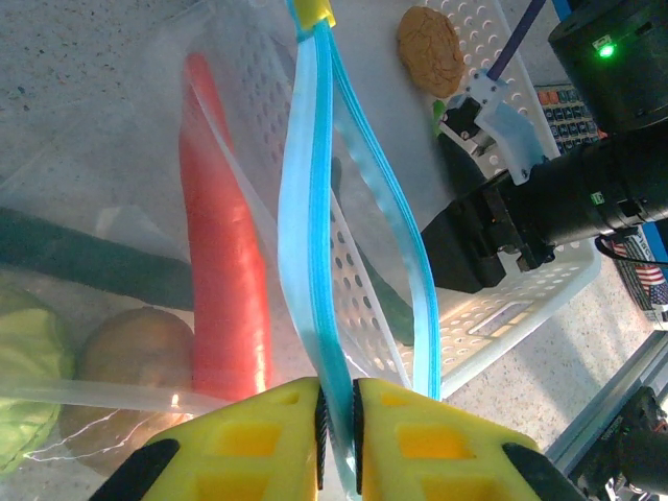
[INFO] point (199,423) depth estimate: 7 cm
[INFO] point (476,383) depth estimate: 38 cm
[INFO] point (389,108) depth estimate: 39 cm
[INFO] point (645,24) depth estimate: 18 cm
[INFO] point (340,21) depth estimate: 38 cm
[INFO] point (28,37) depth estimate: 25 cm
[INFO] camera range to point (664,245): 64 cm
